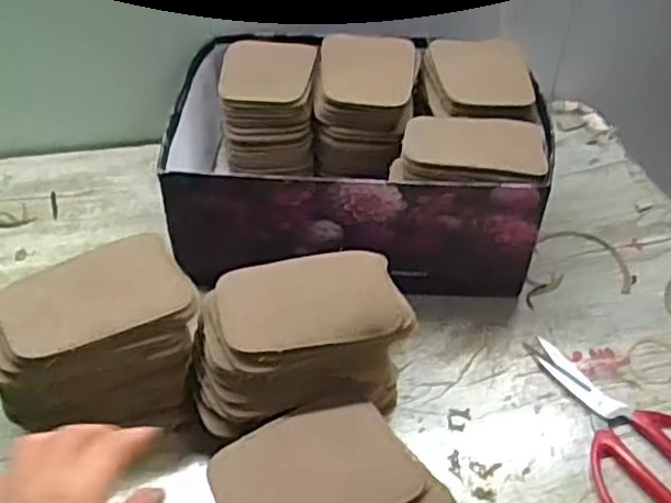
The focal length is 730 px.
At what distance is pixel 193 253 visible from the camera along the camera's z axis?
0.616m

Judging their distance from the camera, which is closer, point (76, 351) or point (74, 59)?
point (76, 351)

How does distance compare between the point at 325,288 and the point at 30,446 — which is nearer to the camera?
the point at 30,446

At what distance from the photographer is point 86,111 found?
35.15 inches

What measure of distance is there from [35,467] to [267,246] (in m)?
0.290

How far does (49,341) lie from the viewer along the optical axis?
1.559 ft

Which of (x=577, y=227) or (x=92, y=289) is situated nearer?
(x=92, y=289)

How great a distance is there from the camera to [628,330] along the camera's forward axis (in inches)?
24.60

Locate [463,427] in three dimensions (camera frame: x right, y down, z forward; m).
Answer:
(0.095, 0.130, 0.543)

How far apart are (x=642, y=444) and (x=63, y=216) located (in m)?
0.558

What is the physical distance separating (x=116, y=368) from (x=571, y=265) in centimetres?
42.4

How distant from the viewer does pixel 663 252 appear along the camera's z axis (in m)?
0.701

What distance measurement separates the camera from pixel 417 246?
2.029ft

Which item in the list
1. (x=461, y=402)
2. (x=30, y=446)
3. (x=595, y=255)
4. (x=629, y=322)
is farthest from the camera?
(x=595, y=255)

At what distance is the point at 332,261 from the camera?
530mm

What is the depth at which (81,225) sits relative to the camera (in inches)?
28.35

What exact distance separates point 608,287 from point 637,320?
0.043 m

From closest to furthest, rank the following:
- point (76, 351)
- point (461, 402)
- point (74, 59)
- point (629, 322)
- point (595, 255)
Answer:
point (76, 351), point (461, 402), point (629, 322), point (595, 255), point (74, 59)

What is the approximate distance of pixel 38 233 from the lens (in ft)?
2.323

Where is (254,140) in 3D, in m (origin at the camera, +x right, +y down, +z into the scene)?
(-0.076, -0.104, 0.687)

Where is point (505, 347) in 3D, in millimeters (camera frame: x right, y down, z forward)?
(140, 79, 605)

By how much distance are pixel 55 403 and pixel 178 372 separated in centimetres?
8.3
